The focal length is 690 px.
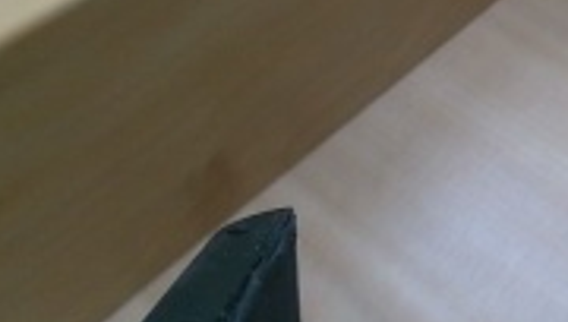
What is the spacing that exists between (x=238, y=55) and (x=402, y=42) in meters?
0.055

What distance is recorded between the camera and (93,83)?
0.395 ft

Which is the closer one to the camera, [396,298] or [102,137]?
[102,137]

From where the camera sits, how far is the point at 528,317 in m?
0.143

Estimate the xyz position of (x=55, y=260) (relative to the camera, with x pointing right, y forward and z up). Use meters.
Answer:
(-0.041, 0.139, -0.019)

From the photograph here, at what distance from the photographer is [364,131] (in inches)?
7.04

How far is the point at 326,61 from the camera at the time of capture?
16.0 centimetres

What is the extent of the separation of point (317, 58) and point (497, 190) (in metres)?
0.054

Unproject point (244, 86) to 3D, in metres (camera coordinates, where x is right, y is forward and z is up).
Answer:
(-0.007, 0.145, 0.015)

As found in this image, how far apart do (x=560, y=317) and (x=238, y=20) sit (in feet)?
0.301

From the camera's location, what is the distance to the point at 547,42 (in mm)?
187

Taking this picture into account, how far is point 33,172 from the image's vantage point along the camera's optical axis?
0.123 meters

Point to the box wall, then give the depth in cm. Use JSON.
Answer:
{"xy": [159, 127], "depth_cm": 13.6}

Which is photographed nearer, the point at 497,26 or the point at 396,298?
the point at 396,298

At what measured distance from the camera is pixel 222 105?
0.474 feet

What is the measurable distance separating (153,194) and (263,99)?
1.18 inches

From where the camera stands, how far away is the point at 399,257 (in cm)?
15.7
